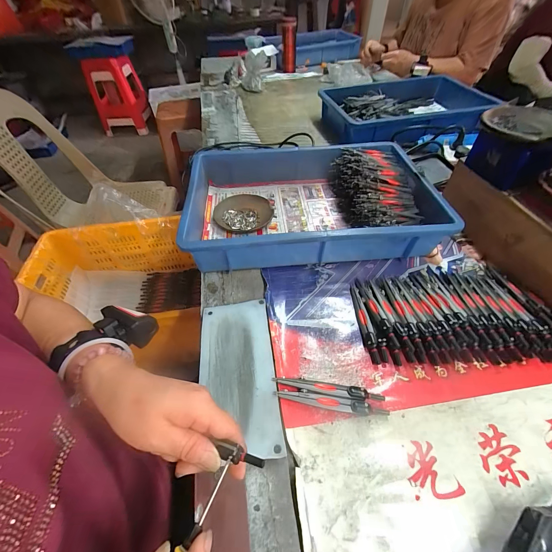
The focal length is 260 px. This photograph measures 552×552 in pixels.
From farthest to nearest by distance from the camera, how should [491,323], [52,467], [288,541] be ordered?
[491,323] → [288,541] → [52,467]

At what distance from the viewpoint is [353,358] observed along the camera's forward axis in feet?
1.143

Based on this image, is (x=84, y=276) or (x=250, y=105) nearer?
(x=84, y=276)

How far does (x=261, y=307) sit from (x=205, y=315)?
0.083 m

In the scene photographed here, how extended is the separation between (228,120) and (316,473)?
95.6cm

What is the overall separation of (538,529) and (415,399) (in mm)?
126

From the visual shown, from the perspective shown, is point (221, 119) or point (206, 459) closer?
point (206, 459)

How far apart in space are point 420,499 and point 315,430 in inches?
4.50

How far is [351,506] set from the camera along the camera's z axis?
0.839ft

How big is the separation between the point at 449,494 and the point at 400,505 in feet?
0.170

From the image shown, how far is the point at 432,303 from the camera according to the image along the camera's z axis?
1.263ft

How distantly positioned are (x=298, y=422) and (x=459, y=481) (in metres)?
0.170

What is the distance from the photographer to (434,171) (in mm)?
625

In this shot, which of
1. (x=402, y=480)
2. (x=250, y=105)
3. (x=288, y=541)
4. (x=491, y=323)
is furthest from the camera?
(x=250, y=105)

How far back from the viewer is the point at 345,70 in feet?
2.996

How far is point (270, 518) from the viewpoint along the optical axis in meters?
0.252

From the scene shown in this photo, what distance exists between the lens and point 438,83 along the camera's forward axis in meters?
0.857

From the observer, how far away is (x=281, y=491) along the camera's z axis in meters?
0.262

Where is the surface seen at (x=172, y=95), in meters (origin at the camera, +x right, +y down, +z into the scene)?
(-0.924, -1.614, 2.351)

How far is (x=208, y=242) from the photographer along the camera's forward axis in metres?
0.375

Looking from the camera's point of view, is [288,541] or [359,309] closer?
[288,541]

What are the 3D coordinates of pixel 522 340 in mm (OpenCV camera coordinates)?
(324, 84, 346)

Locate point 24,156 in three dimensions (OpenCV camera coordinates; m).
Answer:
(-0.800, -0.380, 0.840)
